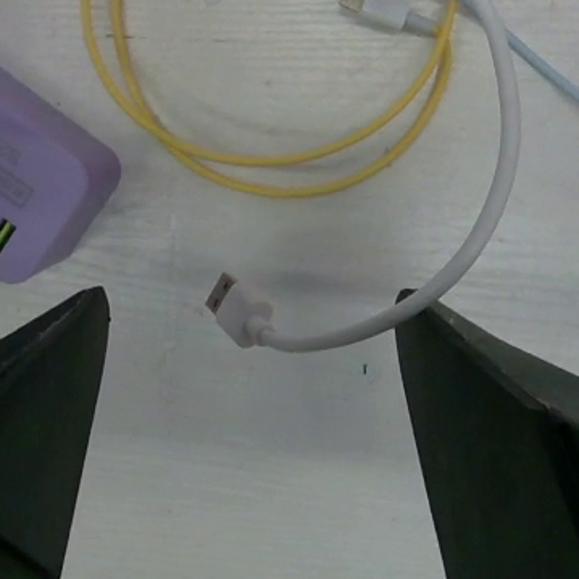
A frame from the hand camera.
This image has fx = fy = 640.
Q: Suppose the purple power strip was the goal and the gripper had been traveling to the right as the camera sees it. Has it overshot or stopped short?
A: overshot
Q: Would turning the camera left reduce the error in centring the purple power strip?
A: yes
